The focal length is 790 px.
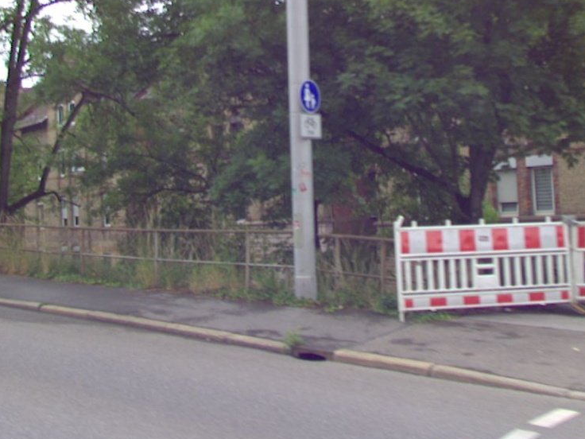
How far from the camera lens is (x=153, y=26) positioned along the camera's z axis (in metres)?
14.8

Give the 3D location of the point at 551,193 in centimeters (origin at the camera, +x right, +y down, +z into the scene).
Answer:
(923, -93, 2864)

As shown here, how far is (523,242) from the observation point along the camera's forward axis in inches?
365

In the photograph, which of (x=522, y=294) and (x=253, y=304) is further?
(x=253, y=304)

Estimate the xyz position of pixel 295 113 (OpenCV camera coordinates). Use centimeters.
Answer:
(3, -133, 1012)

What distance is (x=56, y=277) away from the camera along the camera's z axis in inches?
544

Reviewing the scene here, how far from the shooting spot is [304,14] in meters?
10.1

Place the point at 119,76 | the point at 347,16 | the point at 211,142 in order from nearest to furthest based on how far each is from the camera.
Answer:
1. the point at 347,16
2. the point at 119,76
3. the point at 211,142

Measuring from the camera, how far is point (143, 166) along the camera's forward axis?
1810cm

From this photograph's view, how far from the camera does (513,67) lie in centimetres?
1174

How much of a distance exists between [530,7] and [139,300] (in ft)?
22.3

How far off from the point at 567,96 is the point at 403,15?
2.78 meters

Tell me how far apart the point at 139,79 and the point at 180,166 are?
371cm

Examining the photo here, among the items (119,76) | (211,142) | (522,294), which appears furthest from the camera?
(211,142)

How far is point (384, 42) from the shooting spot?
40.6 ft

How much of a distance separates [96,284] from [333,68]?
16.7ft

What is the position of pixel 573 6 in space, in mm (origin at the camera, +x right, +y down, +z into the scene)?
(4057, -2991, 11485)

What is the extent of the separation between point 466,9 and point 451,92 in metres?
1.15

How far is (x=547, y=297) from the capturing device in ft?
30.4

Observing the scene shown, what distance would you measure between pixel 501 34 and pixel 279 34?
3.31 metres

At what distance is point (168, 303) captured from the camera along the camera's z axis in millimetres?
10553

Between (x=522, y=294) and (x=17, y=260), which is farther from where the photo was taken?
(x=17, y=260)

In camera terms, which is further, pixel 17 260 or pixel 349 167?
pixel 17 260
